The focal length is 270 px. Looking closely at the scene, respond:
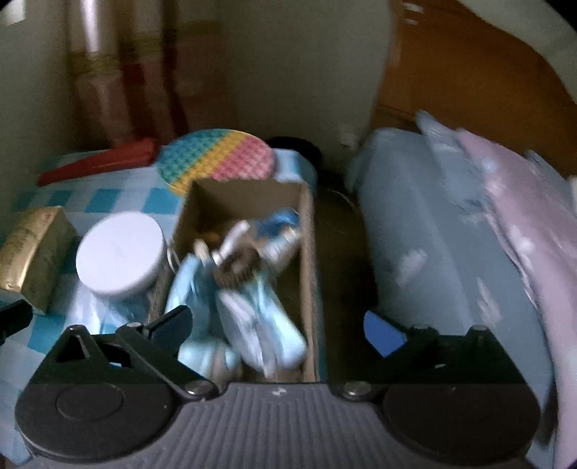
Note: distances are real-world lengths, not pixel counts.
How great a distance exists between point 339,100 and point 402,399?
3.725 feet

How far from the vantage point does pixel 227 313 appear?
210mm

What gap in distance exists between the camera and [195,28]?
1.849ft

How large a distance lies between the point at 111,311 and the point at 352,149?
112.9cm

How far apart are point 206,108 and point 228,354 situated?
868mm

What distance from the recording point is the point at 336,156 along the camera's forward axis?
1178 millimetres

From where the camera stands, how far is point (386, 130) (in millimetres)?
842

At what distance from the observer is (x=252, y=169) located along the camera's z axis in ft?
1.34

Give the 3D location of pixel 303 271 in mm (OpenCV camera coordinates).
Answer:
(22, 24, 264)

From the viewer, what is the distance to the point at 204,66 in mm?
721

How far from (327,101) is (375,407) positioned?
1.13m

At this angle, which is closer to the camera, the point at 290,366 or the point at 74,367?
the point at 74,367

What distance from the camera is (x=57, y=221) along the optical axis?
251mm

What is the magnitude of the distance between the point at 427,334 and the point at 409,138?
36.84 inches

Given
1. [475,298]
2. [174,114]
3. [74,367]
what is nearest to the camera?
[74,367]

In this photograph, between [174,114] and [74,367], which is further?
[174,114]

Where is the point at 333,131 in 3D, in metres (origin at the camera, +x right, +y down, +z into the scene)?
(0.232, -0.509, 1.089)

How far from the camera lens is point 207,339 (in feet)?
0.64

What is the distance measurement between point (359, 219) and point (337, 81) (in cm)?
57.3

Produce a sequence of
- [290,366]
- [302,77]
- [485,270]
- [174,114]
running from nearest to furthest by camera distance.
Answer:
1. [290,366]
2. [485,270]
3. [174,114]
4. [302,77]

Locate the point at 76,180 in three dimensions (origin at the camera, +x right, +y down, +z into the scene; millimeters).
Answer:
(-373, -123, 375)

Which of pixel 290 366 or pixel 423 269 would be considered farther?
pixel 423 269

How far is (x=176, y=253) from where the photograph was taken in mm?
242
